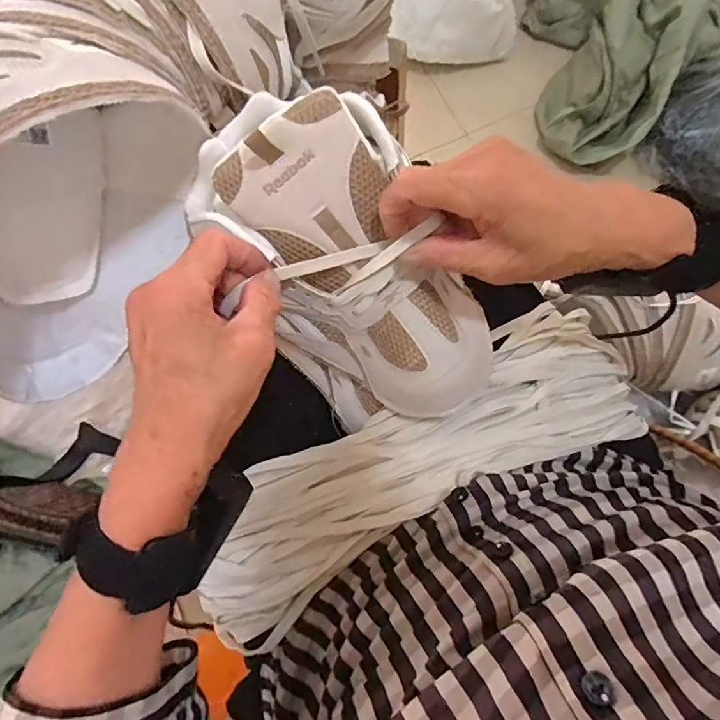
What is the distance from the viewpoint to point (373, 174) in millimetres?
281

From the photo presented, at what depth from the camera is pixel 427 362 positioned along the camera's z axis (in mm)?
304

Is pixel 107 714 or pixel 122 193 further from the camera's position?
pixel 122 193

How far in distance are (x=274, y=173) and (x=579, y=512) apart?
264 millimetres

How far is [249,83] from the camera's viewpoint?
1.073 feet

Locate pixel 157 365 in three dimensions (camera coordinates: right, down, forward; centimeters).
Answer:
(-9.1, 0.2, 22.2)

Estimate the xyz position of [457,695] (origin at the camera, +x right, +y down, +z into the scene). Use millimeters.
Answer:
(40, 137, 202)

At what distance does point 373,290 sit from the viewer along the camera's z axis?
0.306m

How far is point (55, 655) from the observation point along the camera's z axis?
0.212m

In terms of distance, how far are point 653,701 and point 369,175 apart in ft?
0.893

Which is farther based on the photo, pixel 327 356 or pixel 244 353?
pixel 327 356

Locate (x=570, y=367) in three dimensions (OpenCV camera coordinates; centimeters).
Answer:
(16.3, 0.6, 37.2)

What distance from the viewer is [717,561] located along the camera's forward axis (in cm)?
22.6

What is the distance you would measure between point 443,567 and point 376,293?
171mm

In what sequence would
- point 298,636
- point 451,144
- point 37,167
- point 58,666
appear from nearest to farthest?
point 58,666 → point 37,167 → point 298,636 → point 451,144

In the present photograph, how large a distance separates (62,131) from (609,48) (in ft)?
3.066

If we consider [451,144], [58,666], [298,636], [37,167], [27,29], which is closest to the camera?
[58,666]

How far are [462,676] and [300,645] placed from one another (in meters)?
0.175

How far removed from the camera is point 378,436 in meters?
0.348

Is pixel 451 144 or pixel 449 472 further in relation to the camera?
pixel 451 144

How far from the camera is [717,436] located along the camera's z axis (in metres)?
0.550

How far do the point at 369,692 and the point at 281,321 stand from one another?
22.3 centimetres

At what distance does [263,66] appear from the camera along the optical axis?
0.330 metres
